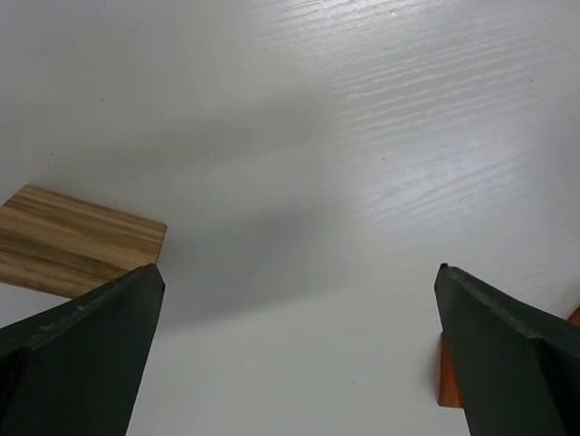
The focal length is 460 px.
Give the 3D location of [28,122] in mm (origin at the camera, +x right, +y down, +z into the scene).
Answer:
(-102, -38, 187)

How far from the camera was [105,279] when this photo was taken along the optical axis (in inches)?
7.27

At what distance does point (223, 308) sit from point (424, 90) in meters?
0.140

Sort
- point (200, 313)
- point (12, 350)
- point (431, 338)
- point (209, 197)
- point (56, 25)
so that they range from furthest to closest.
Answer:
point (431, 338)
point (200, 313)
point (209, 197)
point (56, 25)
point (12, 350)

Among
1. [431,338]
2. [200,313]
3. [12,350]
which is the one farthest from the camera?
[431,338]

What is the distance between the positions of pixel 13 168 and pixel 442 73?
0.183 meters

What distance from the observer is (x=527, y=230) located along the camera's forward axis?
23.4cm

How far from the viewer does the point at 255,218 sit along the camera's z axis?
0.702ft

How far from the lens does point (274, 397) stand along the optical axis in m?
0.260

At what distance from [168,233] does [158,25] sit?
3.44 inches

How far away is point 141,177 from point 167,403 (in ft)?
0.421

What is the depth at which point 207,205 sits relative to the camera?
0.209 metres

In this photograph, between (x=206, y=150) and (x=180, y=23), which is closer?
(x=180, y=23)

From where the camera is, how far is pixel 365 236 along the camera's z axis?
0.225m

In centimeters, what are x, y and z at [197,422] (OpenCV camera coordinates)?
(-5.1, 11.4, 26.1)

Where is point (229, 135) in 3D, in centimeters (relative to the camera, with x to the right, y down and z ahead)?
(-2.5, -3.5, 19.7)

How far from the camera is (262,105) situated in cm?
19.4

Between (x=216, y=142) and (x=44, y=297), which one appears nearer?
(x=216, y=142)

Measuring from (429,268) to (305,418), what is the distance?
116mm

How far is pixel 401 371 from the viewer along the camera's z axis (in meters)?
0.263

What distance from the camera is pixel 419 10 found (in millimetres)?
185

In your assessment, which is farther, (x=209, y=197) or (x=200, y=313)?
(x=200, y=313)

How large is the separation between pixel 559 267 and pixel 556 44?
0.120 meters
